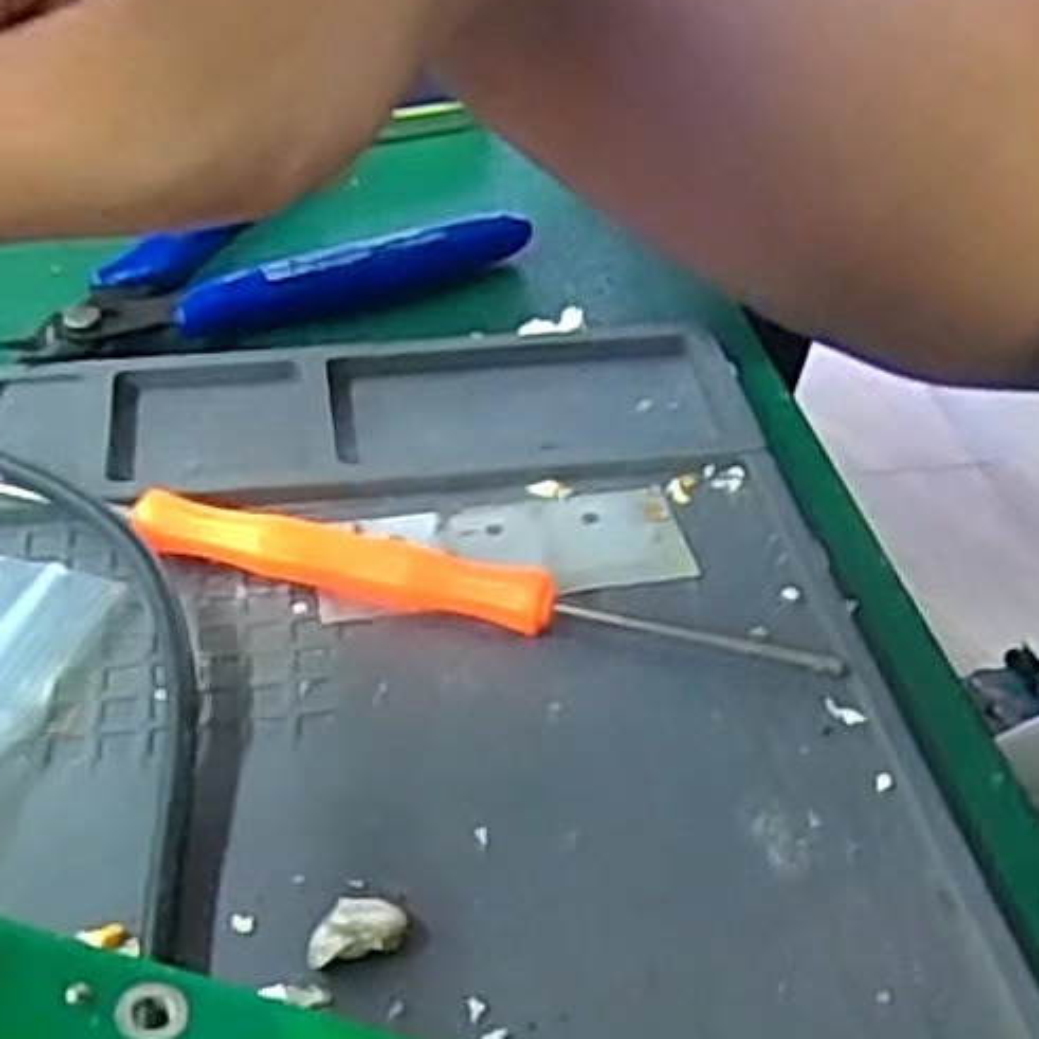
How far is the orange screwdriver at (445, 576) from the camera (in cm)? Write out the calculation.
Opposite edges: (129, 523), (840, 665)
Actual size across the view ≈ 12.7 cm
Size in pixels = √((840 − 129)² + (665 − 523)²) = 725 px
Focal length ≈ 1350 px
Depth = focal length × actual size ÷ size in pixels = 1350 × 12.7 ÷ 725 = 23.6 cm
